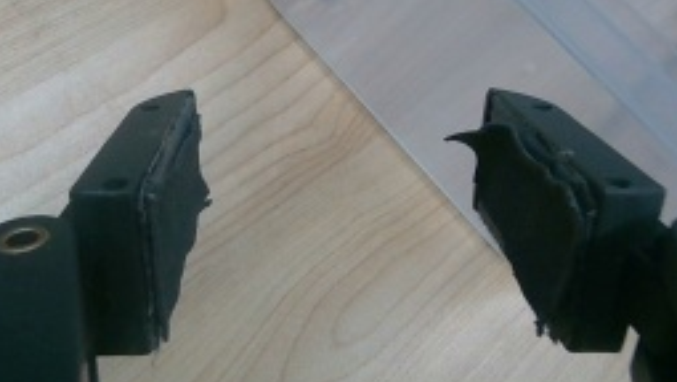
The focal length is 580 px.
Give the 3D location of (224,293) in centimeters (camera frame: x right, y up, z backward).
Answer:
(-3.6, -3.2, -18.3)

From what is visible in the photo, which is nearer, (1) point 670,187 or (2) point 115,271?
(2) point 115,271

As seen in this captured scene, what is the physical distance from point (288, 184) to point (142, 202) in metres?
0.127

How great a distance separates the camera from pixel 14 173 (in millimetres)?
177

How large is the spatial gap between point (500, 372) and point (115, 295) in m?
0.154

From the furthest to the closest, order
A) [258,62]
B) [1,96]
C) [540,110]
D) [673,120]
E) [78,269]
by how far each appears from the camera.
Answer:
[258,62]
[1,96]
[673,120]
[540,110]
[78,269]

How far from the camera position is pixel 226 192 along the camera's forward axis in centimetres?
19.4

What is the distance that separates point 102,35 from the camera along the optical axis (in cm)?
20.1

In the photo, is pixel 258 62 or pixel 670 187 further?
pixel 258 62

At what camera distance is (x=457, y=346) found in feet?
0.652

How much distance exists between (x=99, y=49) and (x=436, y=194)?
13.3cm

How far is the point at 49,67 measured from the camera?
19.1 centimetres

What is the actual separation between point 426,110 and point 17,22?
14.7 cm

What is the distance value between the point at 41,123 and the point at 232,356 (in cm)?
9.9

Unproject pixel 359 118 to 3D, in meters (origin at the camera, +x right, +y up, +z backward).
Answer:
(0.008, 0.028, -0.218)

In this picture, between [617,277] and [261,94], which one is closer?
[617,277]

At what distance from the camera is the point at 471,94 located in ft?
0.569

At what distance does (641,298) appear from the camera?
80 mm

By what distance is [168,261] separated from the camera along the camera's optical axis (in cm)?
8.3

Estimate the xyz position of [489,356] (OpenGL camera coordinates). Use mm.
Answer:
(50, -55, -200)

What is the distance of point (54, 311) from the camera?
60 mm

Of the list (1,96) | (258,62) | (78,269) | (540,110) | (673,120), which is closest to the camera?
(78,269)
